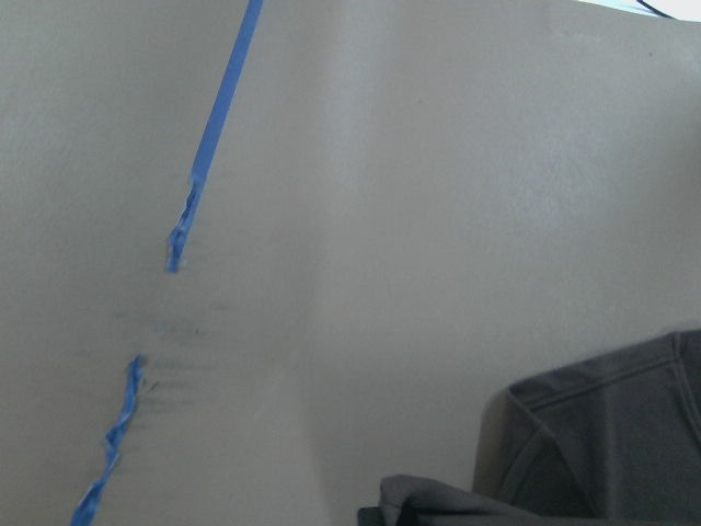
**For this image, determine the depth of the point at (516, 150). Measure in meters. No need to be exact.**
0.32 metres

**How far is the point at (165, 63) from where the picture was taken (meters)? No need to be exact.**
0.32 metres

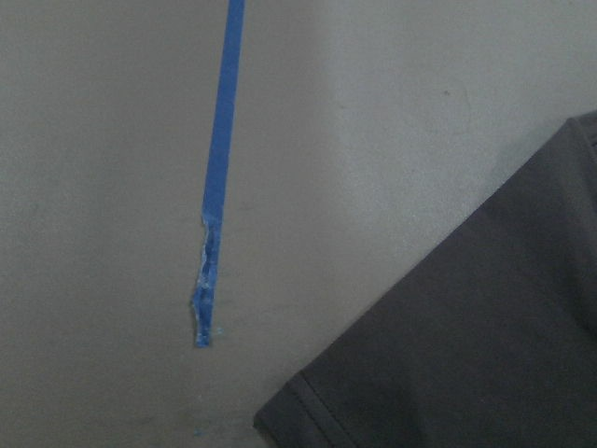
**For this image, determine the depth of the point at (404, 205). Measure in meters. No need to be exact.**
0.21 metres

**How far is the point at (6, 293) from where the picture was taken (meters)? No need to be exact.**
0.18 metres

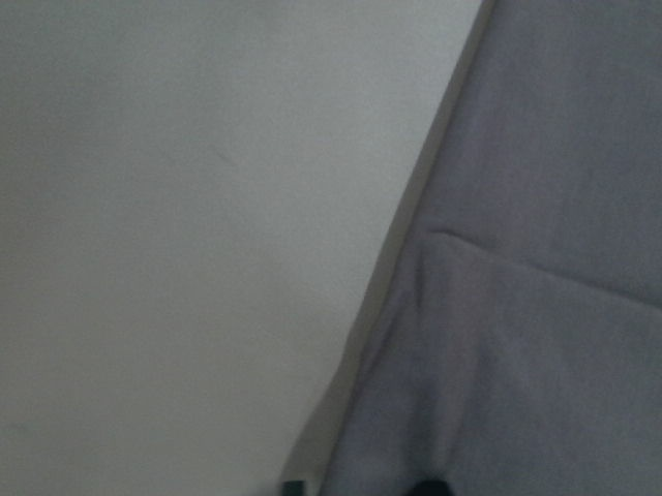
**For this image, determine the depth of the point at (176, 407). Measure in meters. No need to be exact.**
0.16 metres

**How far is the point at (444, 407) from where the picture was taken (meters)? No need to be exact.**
0.16 metres

